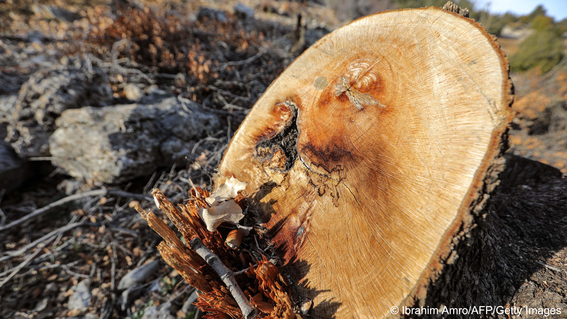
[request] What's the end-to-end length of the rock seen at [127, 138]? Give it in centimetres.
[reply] 35.5 centimeters
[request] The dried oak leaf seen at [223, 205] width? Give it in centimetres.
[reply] 4.3 centimeters
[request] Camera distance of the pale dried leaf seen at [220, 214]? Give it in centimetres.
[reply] 28.2 centimeters
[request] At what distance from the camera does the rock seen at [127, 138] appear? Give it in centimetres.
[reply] 51.5 centimeters
